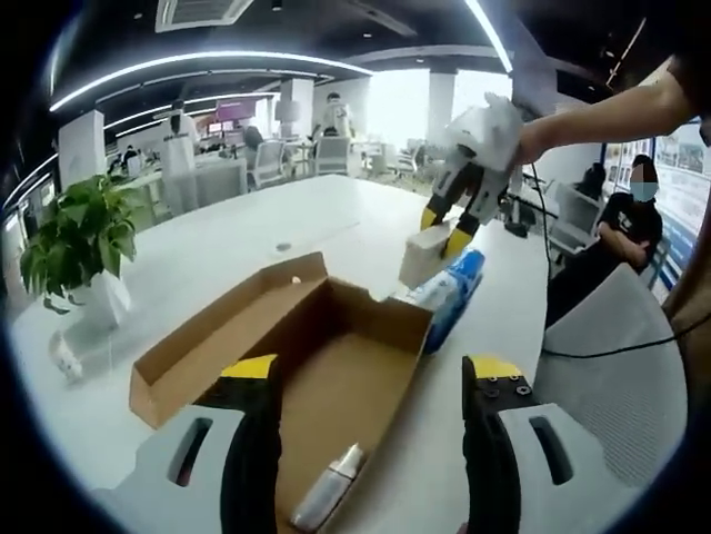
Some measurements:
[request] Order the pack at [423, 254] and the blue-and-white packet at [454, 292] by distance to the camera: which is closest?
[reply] The pack
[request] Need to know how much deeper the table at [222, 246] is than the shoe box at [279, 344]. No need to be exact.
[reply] 30 centimetres
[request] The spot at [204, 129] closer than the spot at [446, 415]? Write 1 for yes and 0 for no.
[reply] 0
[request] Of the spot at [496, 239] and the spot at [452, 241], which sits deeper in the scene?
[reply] The spot at [496, 239]
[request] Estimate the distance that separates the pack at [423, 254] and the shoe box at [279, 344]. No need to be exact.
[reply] 20 centimetres
